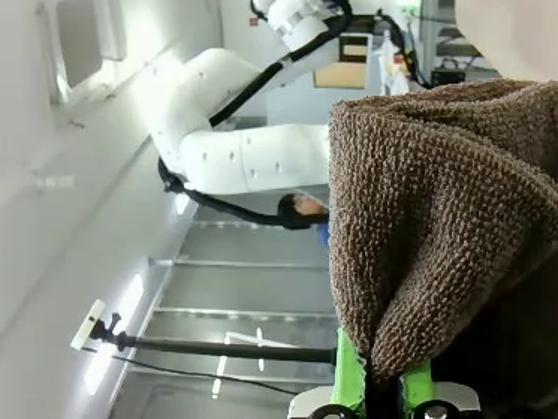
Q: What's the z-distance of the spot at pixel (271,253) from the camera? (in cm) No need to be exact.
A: Approx. 473 cm.
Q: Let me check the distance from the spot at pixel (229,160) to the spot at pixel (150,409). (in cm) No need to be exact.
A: Approx. 290 cm.
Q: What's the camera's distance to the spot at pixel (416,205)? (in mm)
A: Approx. 115 mm.
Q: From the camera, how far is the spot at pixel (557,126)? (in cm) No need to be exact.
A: Approx. 12 cm.
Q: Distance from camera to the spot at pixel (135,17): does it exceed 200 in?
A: No.
